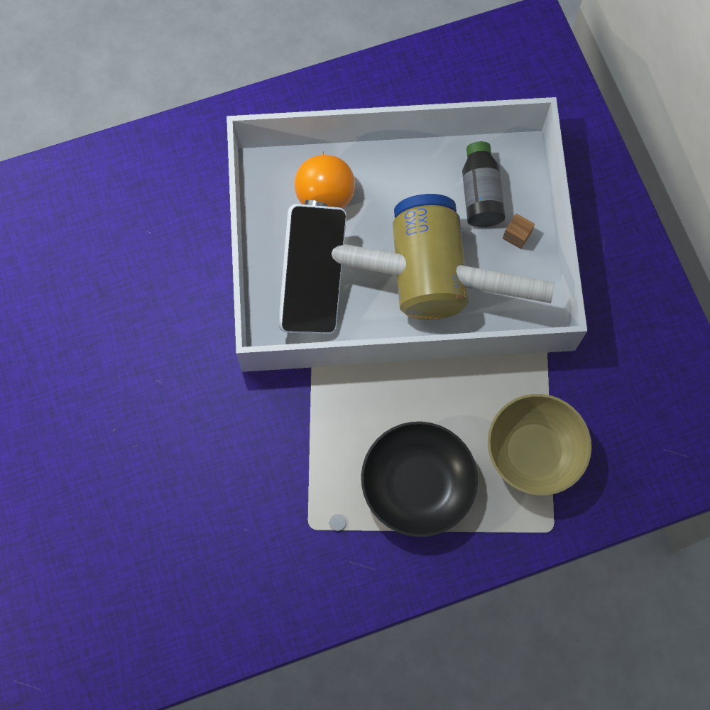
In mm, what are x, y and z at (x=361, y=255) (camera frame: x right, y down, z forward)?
(8, -116, 1365)

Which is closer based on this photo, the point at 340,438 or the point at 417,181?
the point at 340,438

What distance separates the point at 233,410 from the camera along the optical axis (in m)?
1.38

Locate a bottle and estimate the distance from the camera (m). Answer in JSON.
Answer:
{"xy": [483, 187], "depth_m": 1.411}

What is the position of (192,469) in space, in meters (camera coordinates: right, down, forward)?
(-0.189, 0.133, 1.357)

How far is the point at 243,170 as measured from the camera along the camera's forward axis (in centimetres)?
146.7

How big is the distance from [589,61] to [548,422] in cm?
59.2

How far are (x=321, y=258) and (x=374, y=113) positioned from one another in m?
0.20

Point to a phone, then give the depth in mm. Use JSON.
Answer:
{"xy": [311, 269], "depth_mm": 1362}

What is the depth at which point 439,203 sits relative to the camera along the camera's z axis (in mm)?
1373

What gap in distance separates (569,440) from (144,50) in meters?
1.36

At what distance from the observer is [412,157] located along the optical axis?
1473mm

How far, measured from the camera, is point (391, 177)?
1465mm

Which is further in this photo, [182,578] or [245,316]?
[245,316]

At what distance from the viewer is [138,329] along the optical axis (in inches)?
55.39

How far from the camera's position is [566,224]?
137.6 cm

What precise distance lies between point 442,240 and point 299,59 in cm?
107.6

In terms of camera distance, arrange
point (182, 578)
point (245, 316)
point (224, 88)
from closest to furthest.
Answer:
point (182, 578)
point (245, 316)
point (224, 88)

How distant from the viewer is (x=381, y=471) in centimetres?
134.8
